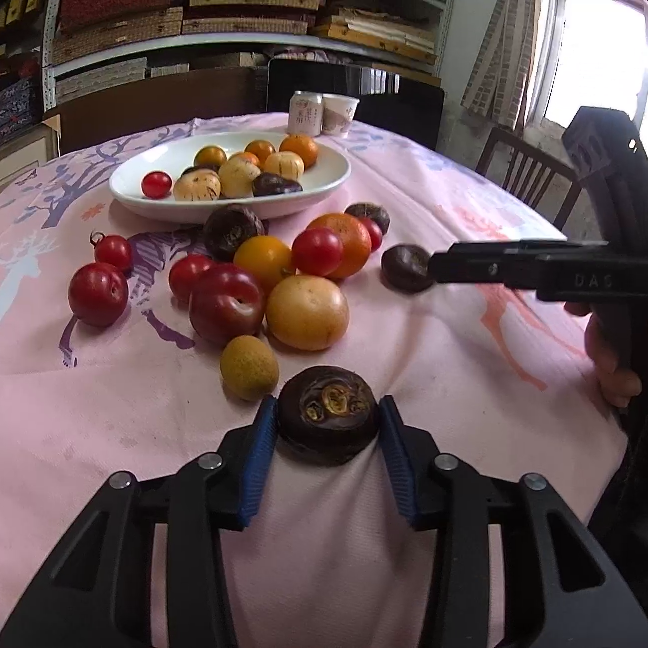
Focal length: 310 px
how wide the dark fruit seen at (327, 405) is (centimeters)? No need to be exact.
~4 cm

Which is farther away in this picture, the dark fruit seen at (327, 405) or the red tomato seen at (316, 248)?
the red tomato

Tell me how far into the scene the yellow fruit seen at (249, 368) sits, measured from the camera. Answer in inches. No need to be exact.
~5 in

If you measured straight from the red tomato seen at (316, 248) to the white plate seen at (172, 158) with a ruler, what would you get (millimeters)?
~297 mm

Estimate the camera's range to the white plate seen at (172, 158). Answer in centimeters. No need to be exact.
~31 cm

